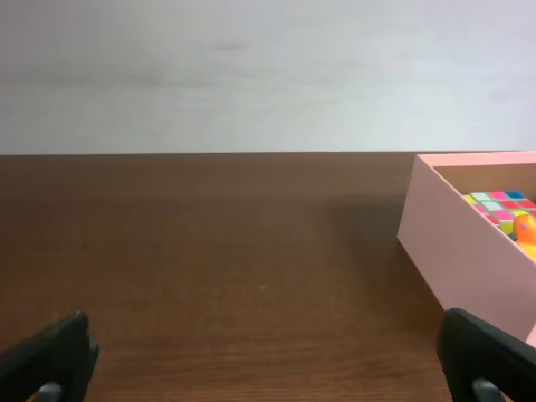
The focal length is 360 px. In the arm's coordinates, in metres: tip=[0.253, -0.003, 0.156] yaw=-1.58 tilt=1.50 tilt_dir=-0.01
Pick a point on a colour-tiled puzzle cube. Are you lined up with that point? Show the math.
Colour-tiled puzzle cube: pixel (500, 206)
Going straight down, the gripper lands: below the image
Gap right in the image ≈ 0.237 m
Gap up in the image ≈ 0.248 m
Image right, in the arm's axes = (cos(yaw), sin(yaw)) = (cos(-1.58), sin(-1.58)) = (-0.009, -1.000)
Image up, in the arm's axes = (-sin(yaw), cos(yaw)) = (1.000, -0.009)
Move = gap right * image right + gap up * image up = 0.237 * (-0.009, -1.000) + 0.248 * (1.000, -0.009) = (0.246, -0.239) m
New position = tip + move = (0.253, -0.003) + (0.246, -0.239) = (0.499, -0.242) m
Length of the move = sqrt(0.246^2 + (-0.239)^2) = 0.343 m
Lined up (within 0.02 m)? 0.343 >= 0.02, so no
